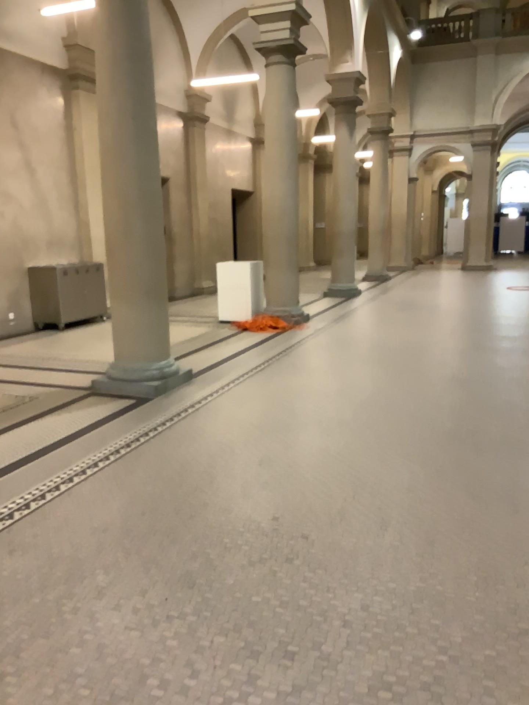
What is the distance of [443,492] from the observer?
338 centimetres

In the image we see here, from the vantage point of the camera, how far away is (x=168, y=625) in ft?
7.52

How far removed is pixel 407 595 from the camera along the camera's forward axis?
245 cm

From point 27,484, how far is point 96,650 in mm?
1681

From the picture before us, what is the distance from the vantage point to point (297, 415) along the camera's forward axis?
4.86m

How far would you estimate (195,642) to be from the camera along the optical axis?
2197 mm

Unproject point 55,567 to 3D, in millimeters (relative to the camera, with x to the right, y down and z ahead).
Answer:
(-953, 1020, 2709)

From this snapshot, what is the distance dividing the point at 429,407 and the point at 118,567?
306 cm

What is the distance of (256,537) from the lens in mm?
2947

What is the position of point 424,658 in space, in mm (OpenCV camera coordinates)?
(568, 1107, 2088)

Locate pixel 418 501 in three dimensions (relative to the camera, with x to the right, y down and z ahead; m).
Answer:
(0.86, 0.87, 3.29)

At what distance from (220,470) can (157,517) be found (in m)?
0.70

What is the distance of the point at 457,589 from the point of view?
248cm

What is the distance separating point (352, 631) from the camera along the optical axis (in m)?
2.24

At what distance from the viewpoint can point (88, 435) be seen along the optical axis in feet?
14.7

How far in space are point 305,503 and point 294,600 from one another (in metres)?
0.88

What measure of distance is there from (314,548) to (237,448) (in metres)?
1.43
